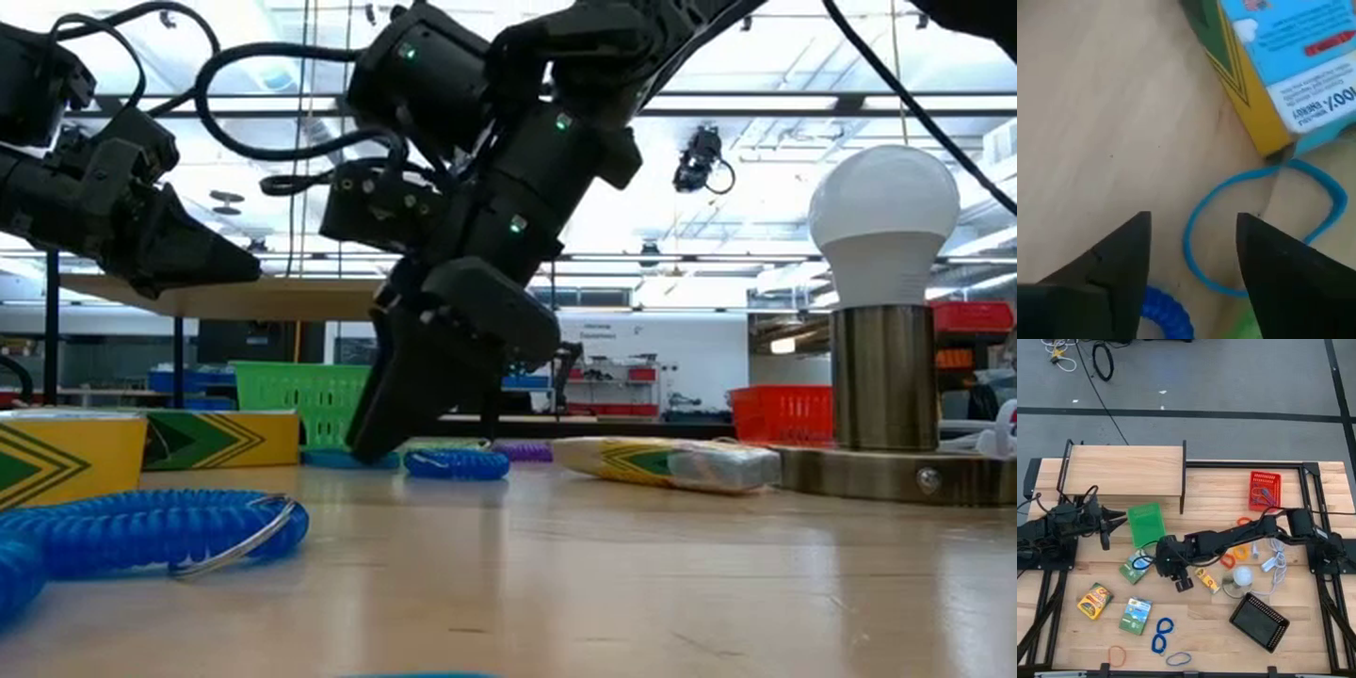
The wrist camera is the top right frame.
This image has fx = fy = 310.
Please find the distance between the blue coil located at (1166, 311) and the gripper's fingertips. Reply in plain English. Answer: Straight-line range from the fingertips to the blue coil located at (1166, 311): 0.033 meters.
